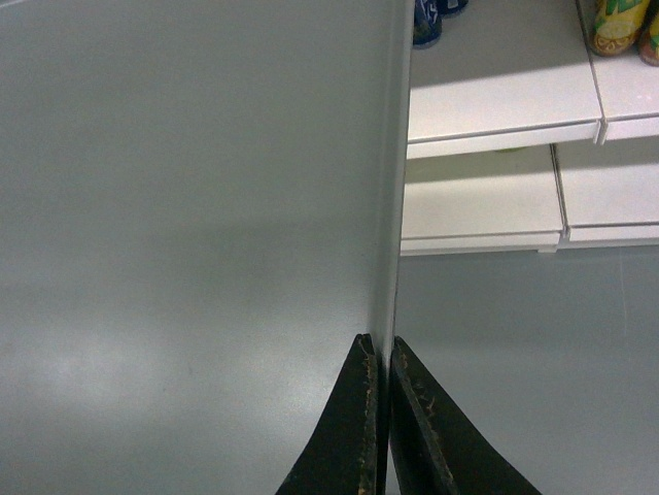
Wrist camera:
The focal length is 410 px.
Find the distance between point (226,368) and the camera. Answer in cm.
approx. 11.5 cm
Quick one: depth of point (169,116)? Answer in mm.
approx. 151 mm
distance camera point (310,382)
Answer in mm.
approx. 107 mm
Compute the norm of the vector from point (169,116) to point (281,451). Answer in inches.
approx. 4.7 in
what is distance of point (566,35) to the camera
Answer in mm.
approx. 682 mm
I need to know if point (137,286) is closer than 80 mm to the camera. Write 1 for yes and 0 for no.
0
